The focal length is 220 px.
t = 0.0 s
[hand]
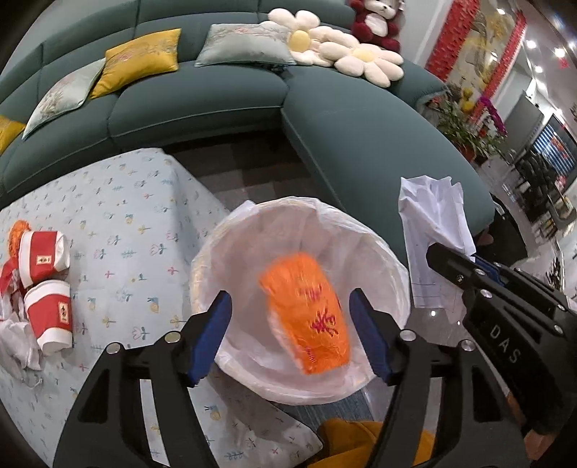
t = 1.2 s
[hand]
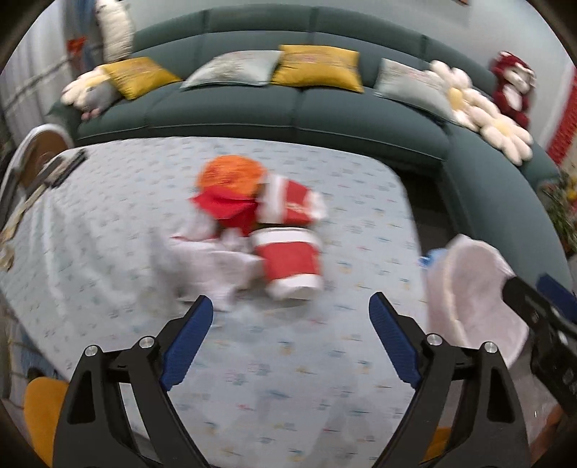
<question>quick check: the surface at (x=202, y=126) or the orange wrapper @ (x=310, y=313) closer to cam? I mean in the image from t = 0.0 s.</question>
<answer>The orange wrapper @ (x=310, y=313).</answer>
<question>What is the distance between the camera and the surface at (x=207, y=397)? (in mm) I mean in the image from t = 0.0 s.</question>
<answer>172 mm.</answer>
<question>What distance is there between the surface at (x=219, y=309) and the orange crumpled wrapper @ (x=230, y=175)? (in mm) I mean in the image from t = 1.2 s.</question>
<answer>212 mm.</answer>
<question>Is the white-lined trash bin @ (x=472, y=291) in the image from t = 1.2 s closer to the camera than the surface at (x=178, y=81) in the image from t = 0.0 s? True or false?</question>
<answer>True.</answer>
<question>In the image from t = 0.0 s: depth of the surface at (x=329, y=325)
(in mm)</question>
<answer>218 mm.</answer>
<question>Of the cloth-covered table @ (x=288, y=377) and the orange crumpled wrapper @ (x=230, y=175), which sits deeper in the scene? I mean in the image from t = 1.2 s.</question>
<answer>The orange crumpled wrapper.</answer>
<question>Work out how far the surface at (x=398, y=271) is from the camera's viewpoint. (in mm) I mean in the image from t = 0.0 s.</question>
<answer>264 mm.</answer>
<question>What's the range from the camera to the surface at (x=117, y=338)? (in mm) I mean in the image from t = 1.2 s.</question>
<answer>206 mm.</answer>
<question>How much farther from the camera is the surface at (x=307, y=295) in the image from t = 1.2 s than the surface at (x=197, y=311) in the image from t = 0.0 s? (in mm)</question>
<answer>52 mm.</answer>
